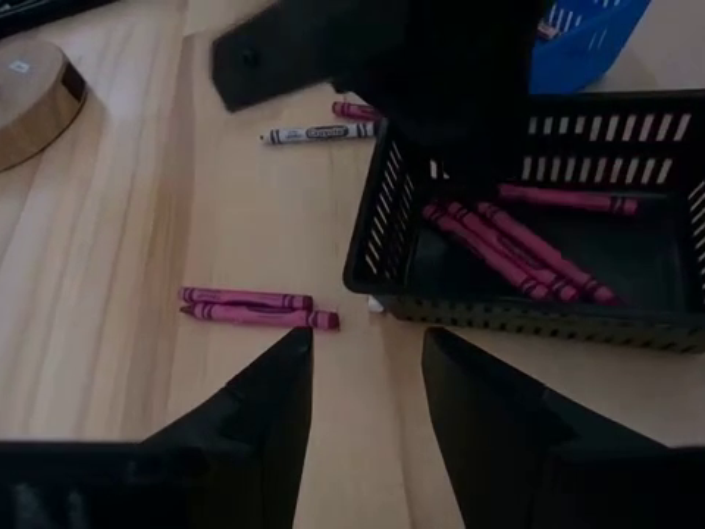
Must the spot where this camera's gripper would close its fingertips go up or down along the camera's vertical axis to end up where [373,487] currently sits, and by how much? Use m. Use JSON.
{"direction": "down", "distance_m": 0.073}

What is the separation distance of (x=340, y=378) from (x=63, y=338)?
173 millimetres

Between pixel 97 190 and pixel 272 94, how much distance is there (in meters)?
0.27

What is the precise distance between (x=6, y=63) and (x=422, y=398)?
1.545 feet

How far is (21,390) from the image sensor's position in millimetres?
260

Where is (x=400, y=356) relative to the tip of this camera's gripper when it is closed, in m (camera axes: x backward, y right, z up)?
(-0.118, 0.018, -0.024)

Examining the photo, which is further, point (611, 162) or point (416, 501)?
point (611, 162)

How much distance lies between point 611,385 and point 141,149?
0.34 metres

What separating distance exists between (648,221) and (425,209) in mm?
109

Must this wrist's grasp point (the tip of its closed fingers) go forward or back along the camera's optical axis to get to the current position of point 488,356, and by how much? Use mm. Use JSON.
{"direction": "back", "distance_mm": 19}

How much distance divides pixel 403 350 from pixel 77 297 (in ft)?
0.68

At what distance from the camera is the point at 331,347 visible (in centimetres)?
23.7

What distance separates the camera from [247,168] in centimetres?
32.1

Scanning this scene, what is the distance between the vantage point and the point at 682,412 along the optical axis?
192 millimetres

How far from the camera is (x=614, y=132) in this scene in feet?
0.76

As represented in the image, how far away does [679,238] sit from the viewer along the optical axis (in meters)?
0.23

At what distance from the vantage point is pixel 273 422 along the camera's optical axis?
0.206ft

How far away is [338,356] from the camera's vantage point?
0.23 metres

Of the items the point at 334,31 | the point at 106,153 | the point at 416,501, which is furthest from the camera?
the point at 106,153

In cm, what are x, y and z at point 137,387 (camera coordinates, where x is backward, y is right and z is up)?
(-24.6, -11.5, -6.5)

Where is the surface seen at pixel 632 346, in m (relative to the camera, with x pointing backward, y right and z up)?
(-0.208, 0.120, -0.035)

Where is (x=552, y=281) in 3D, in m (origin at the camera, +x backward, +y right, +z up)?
(-0.230, 0.095, -0.008)

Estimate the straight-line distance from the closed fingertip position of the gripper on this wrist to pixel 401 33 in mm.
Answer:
81

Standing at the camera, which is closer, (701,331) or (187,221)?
(701,331)

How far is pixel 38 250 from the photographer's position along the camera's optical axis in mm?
320

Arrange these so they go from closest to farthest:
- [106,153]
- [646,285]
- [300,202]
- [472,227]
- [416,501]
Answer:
[416,501] < [646,285] < [472,227] < [300,202] < [106,153]

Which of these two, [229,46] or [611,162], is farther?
[611,162]
